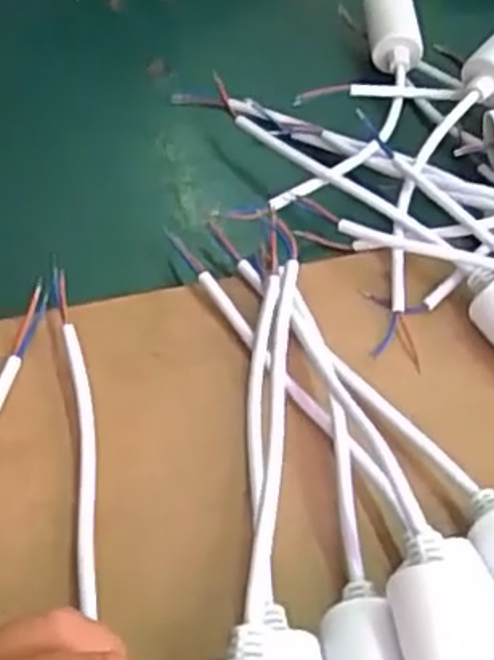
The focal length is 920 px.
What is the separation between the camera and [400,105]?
1.485ft

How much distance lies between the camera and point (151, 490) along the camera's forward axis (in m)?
0.31

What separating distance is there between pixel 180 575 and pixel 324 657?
0.06 meters

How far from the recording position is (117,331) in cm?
36.1

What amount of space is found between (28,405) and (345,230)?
0.485 ft

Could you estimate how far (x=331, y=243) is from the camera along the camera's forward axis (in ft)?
1.33

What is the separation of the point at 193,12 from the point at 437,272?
0.24 m

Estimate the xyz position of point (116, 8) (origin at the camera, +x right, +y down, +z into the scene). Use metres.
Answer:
(-0.075, -0.185, 0.521)

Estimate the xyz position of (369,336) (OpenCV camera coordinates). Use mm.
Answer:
(49, 2, 371)

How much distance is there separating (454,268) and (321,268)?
0.185 ft

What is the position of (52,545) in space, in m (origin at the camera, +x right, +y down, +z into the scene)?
(-0.062, 0.068, 0.309)

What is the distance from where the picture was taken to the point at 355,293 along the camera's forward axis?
1.271ft

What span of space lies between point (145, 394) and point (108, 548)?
5.7cm

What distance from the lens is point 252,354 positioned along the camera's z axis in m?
0.36

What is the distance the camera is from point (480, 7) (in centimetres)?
57.3

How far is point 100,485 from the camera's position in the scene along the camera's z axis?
0.31 metres

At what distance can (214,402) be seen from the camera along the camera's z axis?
1.112 ft

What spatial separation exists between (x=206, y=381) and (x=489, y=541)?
115 mm
